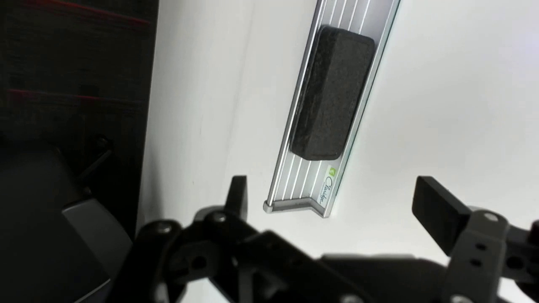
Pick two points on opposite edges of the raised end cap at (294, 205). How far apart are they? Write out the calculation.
Physical span ≈ 7.2 cm
Edges: (264, 203), (324, 208)
Span in the image = √((324 − 264)² + (208 − 203)²) = 60 px
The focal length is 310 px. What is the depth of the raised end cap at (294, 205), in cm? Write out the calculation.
Distance from the camera = focal length × physical span / span in the image = 310 × 7.2 / 60 = 37.2 cm
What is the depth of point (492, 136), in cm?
22.7
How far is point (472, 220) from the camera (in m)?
0.113
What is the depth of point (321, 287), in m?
0.073
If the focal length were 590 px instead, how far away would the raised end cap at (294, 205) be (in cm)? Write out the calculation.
Distance from the camera = focal length × physical span / span in the image = 590 × 7.2 / 60 = 70.8 cm
